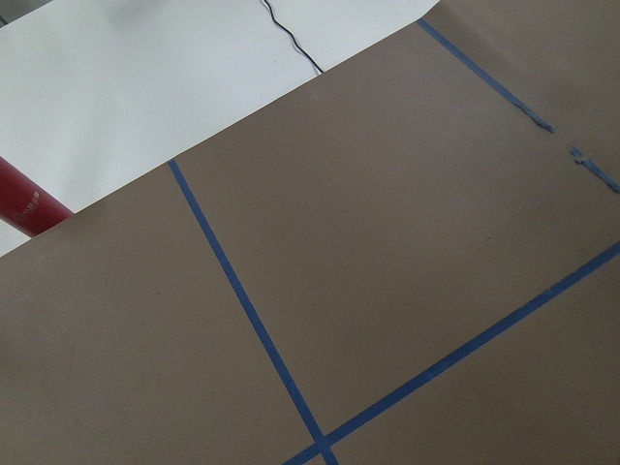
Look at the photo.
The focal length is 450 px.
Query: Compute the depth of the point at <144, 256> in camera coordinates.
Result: 54.2 cm
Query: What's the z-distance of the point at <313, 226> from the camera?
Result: 52.3 cm
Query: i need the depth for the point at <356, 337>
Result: 45.6 cm
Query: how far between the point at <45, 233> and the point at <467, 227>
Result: 52.3 cm
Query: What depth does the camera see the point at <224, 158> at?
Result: 58.8 cm
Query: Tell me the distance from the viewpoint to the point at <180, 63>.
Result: 83.9 cm
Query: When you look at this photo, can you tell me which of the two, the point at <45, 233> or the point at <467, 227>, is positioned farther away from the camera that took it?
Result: the point at <45, 233>
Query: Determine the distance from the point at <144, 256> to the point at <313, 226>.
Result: 20.7 cm
